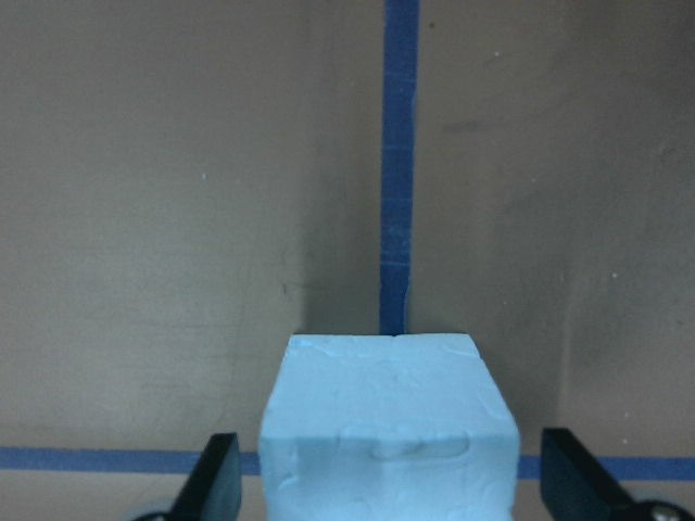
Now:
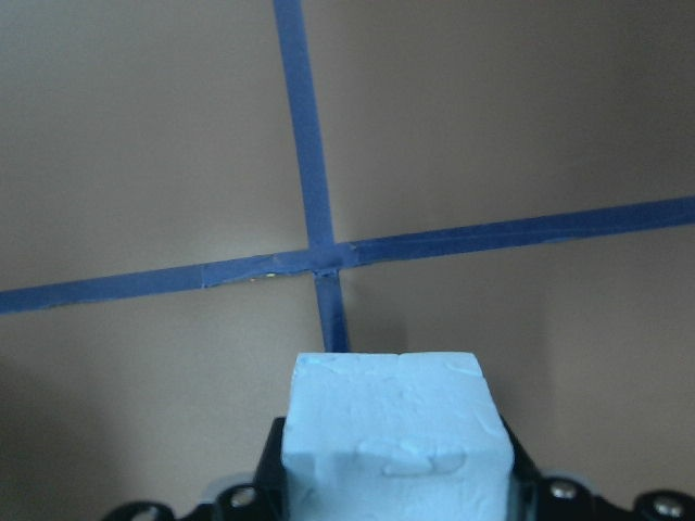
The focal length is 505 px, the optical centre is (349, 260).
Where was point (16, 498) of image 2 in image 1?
out of view
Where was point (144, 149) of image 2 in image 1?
out of view
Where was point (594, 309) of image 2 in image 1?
out of view
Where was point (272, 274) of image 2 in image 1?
out of view
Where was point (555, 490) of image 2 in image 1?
on the gripper
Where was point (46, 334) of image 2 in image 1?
out of view
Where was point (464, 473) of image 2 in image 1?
moved
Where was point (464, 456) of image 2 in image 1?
moved
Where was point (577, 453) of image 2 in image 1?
out of view
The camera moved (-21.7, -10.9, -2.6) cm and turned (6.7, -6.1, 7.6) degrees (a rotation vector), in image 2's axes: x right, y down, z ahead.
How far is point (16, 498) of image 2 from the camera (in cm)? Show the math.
In image 1: out of view, so can't triangulate
Estimated depth: about 22.7 cm
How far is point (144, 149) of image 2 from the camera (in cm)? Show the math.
In image 1: out of view, so can't triangulate
Estimated depth: about 19.7 cm
